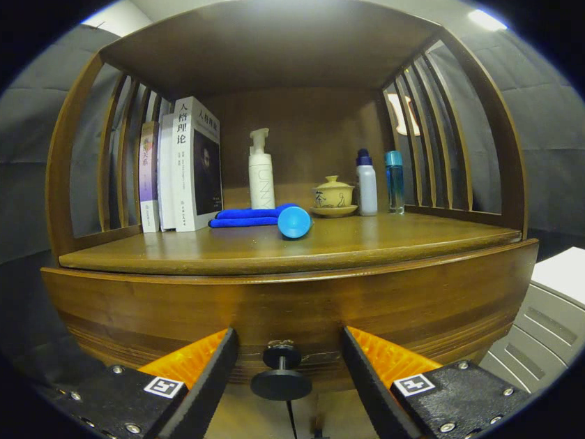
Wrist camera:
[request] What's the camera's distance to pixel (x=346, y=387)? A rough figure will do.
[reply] 5in
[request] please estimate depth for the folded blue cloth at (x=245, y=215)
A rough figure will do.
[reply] 14in
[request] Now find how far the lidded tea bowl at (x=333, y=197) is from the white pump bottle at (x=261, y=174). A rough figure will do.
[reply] 5in
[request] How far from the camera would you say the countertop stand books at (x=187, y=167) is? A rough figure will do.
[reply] 13in
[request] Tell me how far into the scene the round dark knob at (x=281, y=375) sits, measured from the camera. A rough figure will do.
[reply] 4in
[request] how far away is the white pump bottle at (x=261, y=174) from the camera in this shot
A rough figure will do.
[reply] 16in
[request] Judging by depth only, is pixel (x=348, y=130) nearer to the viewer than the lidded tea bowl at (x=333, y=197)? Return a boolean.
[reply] false
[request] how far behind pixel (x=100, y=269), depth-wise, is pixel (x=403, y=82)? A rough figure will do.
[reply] 8in
